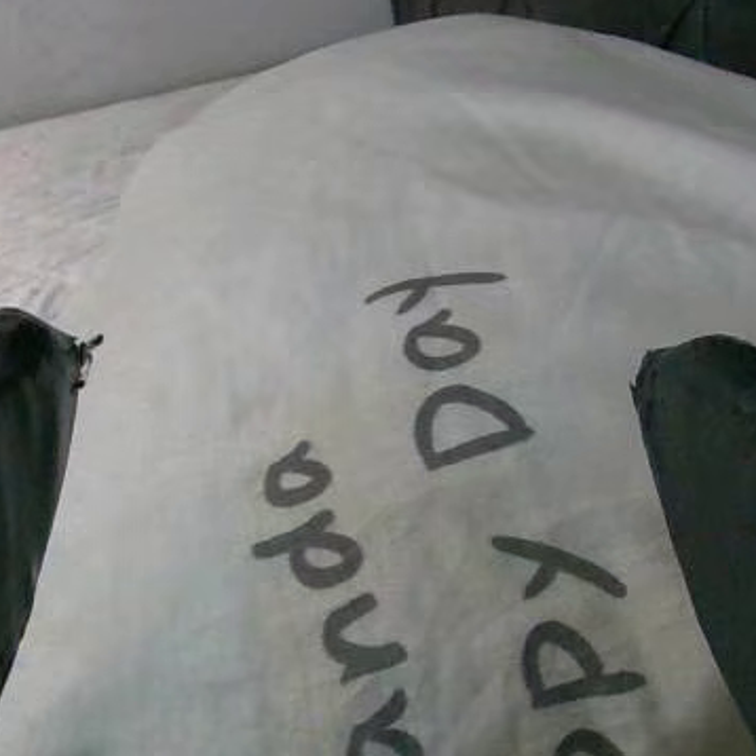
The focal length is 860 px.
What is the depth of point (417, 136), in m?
0.297
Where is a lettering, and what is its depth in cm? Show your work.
Position in the image: (427, 438)
Endpoints: (413, 436), (510, 406)
Apparent size = √((510 - 413)² + (436 - 406)²) = 102 px
Real size ≈ 2.1 cm
Depth = focal length · real size / apparent size = 860 · 2.1 / 102 = 17.7 cm
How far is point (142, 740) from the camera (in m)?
0.169
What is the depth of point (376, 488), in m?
0.181
